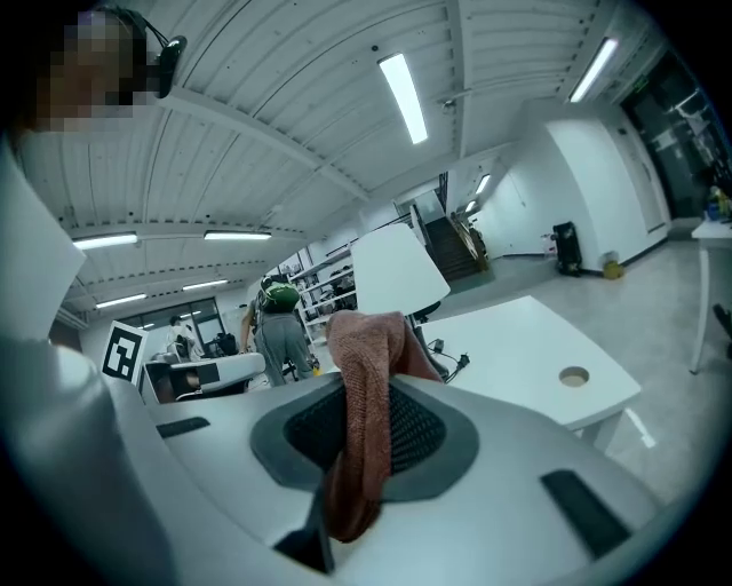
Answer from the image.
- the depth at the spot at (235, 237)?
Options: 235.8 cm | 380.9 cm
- 235.8 cm
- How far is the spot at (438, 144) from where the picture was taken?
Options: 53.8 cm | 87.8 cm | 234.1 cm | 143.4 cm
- 234.1 cm
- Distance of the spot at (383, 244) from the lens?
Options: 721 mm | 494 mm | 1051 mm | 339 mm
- 339 mm
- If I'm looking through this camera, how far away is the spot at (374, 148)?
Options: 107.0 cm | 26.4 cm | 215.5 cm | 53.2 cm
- 215.5 cm
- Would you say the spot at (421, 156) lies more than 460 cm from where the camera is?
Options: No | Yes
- No
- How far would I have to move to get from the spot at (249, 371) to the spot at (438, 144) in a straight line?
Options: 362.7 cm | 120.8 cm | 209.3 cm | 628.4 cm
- 362.7 cm
